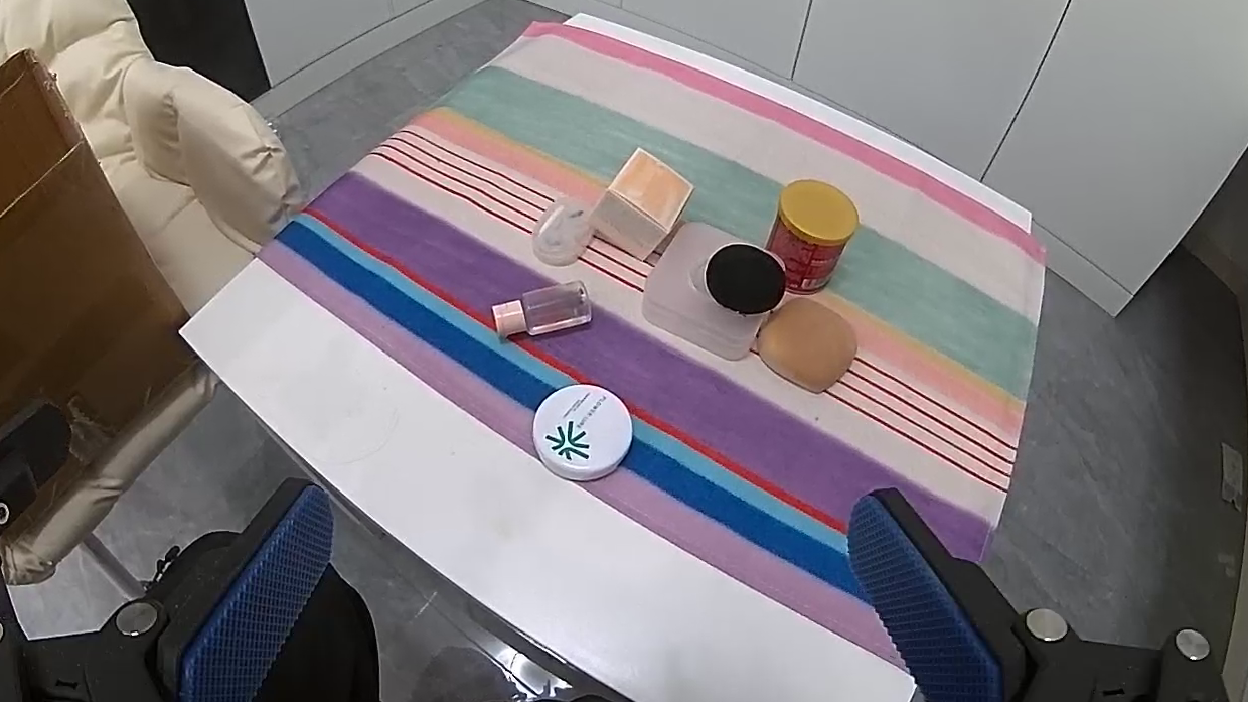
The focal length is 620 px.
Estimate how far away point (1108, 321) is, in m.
0.981
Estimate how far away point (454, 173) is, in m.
0.492
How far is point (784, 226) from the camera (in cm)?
39.6
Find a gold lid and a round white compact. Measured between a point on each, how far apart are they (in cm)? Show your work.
Gold lid: pixel (815, 208), depth ≈ 39.3 cm
Round white compact: pixel (581, 427), depth ≈ 34.6 cm
Difference in the image plane ≈ 20.6 cm
Depth difference = 39.3 - 34.6 = 4.7 cm
Total distance = √(difference in the image plane² + depth difference²) = √(20.6² + 4.7²) = 21.1 cm
